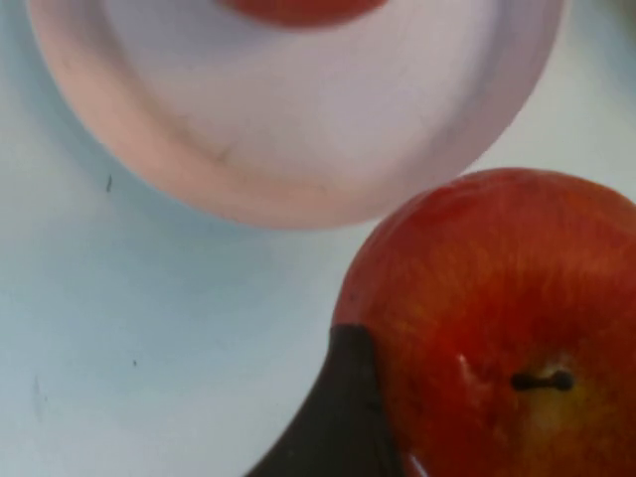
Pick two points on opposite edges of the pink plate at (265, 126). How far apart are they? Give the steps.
Actual span ≈ 15.5 cm
Edges: (77, 114), (515, 114)
Span in the image = 515 − 77 = 438 px
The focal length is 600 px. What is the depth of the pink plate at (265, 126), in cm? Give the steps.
Distance from the camera = focal length × actual span ÷ span in the image = 600 × 15.5 ÷ 438 = 21.2 cm
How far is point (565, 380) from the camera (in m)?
0.097
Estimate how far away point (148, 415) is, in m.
0.272
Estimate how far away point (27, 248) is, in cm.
25.7
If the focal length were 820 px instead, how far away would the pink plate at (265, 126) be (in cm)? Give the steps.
Distance from the camera = focal length × actual span ÷ span in the image = 820 × 15.5 ÷ 438 = 29.0 cm
